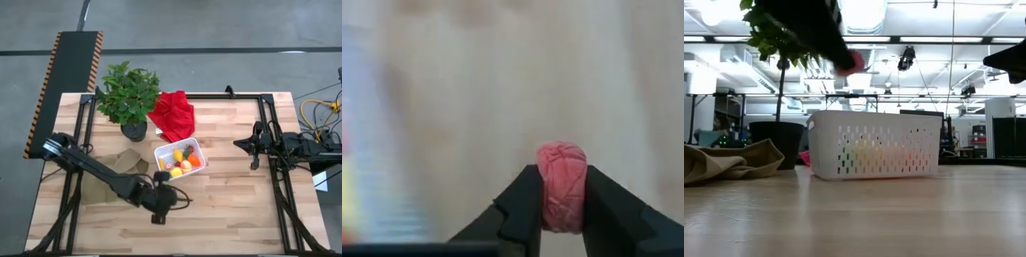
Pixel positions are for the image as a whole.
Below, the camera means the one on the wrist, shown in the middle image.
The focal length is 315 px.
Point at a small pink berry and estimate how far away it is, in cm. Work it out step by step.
Position in the image: (562, 184)
Opposite edges: (561, 142), (561, 232)
Span in pixels = 232 - 142 = 90 px
Real span ≈ 2.8 cm
Depth = focal length · real span / span in pixels = 315 · 2.8 / 90 = 9.8 cm
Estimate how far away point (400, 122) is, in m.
0.28
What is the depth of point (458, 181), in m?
0.26
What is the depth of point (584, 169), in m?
0.10
